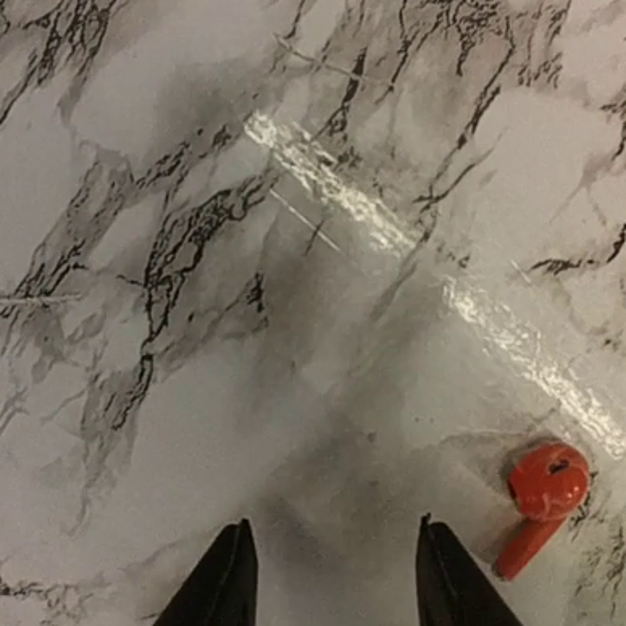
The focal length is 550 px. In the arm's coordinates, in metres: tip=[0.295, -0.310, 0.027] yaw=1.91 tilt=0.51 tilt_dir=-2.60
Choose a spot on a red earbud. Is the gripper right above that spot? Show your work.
Red earbud: at (549, 484)
Going straight down, the gripper lands at: (345, 514)
Error right in the picture ≈ 0.042 m
Error up in the picture ≈ 0.010 m
Picture right, in the arm's axes = (cos(yaw), sin(yaw)) = (cos(1.91), sin(1.91)) = (-0.333, 0.943)
Picture up, in the arm's axes = (-sin(yaw), cos(yaw)) = (-0.943, -0.333)
Move = error right * picture right + error up * picture up = 0.042 * (-0.333, 0.943) + 0.010 * (-0.943, -0.333) = (-0.023, 0.036) m
Target = tip + move = (0.295, -0.310) + (-0.023, 0.036) = (0.272, -0.274) m
Distance to move = sqrt((-0.023)^2 + 0.036^2) = 0.043 m
Lined up (within 0.02 m)? 0.043 >= 0.02, so no
